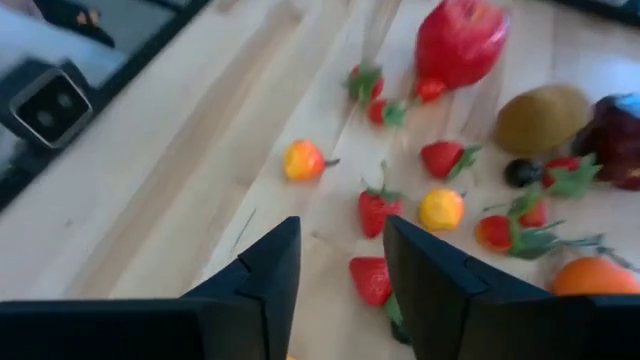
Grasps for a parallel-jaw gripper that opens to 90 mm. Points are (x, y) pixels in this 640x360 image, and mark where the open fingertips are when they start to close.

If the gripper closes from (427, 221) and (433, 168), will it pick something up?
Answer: No

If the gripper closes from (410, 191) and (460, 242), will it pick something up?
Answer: Yes

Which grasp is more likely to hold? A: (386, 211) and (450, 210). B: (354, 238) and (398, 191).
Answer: B

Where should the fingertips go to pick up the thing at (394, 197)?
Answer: [[346, 192], [404, 230]]

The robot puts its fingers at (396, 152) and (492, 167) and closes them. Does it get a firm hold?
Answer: Yes

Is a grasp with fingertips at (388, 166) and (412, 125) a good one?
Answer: No

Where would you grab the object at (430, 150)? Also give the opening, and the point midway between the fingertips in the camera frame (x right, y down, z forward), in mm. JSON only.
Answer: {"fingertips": [[398, 150], [485, 184]], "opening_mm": 76, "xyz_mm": [103, -10, 268]}

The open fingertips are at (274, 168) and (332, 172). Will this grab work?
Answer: Yes

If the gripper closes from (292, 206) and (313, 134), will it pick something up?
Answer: Yes

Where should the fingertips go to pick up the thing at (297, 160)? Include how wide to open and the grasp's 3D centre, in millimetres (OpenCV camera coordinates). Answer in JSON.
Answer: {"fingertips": [[269, 162], [336, 172]], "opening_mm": 53, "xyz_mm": [-10, -9, 255]}

